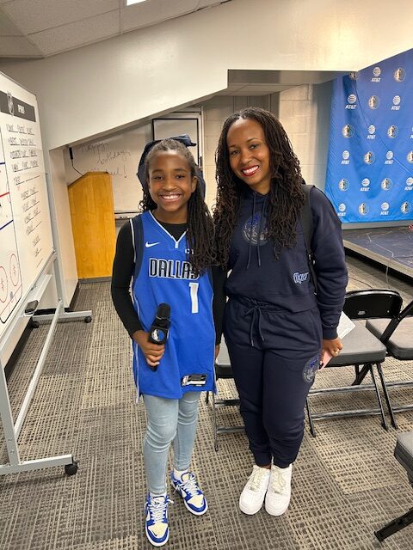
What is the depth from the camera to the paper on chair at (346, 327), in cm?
173.3
